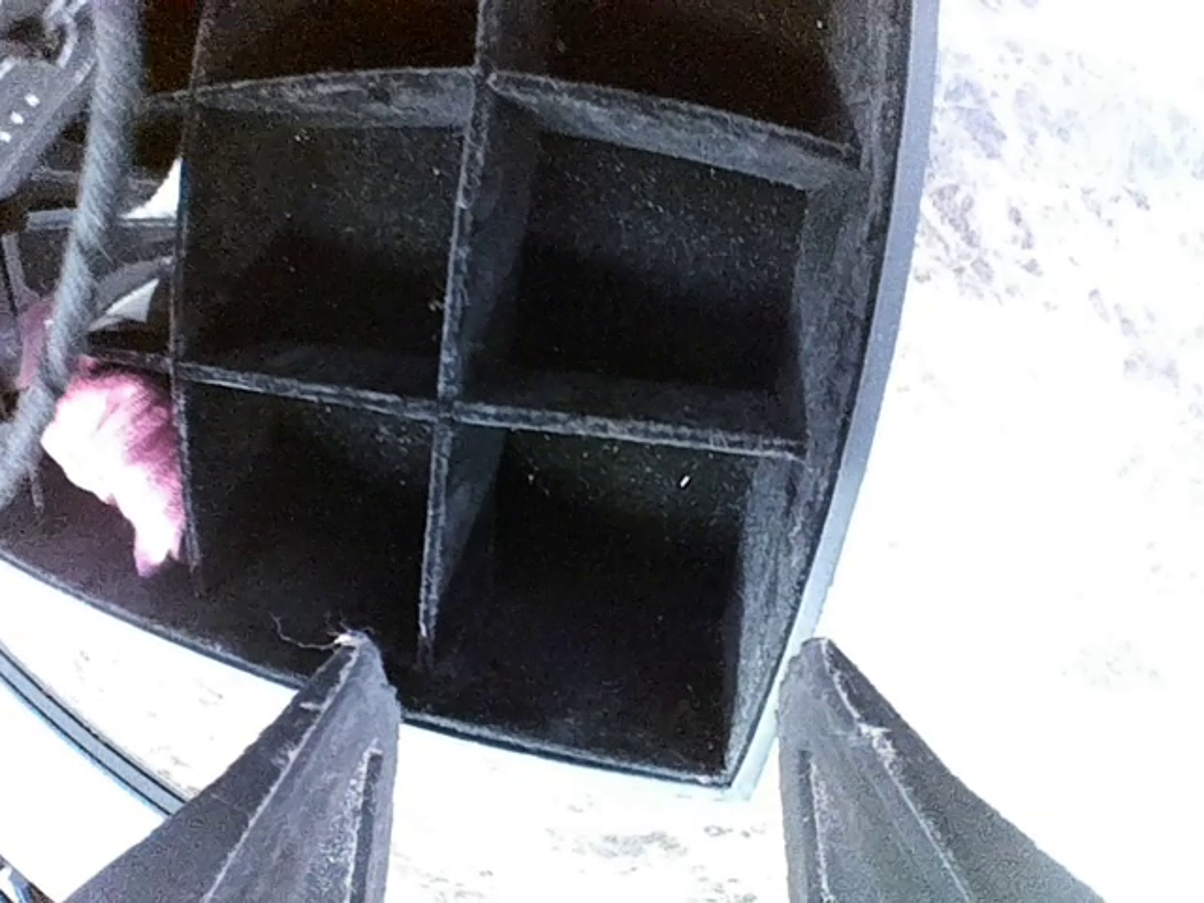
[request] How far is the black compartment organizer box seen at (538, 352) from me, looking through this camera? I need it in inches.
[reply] Approximately 7.5 inches
